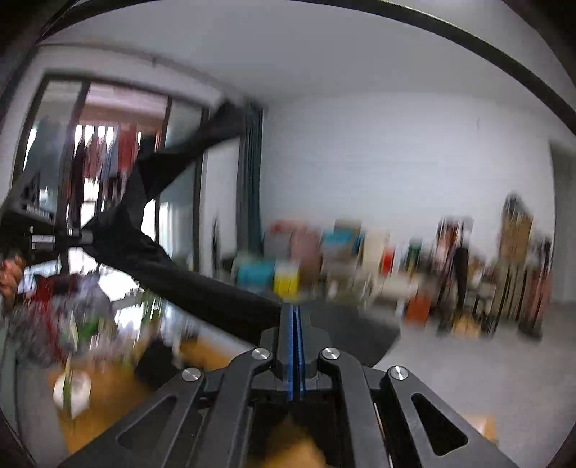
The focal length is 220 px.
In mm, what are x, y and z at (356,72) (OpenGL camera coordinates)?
(828, 2173, -1949)

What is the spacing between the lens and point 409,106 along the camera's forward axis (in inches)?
81.32

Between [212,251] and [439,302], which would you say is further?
[212,251]

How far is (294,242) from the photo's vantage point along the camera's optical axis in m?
2.895

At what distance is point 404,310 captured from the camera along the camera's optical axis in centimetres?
205.1

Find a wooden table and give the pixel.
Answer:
[108, 403]

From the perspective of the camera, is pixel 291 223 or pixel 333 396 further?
pixel 291 223

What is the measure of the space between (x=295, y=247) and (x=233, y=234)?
96.1 centimetres

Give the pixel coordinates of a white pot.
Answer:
(75,393)

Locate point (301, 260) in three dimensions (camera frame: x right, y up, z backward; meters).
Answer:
(0.181, -0.101, -2.828)

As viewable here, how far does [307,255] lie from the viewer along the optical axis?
9.148ft

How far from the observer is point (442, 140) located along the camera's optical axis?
1.947 meters

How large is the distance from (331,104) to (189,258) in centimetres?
286.9

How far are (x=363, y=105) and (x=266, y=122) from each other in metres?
1.557

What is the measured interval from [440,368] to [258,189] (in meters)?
3.226

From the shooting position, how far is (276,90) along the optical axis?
2.573 m

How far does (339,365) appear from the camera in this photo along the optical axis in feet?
0.272

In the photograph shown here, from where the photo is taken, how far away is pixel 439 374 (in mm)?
1071

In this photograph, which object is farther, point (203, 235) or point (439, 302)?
point (203, 235)
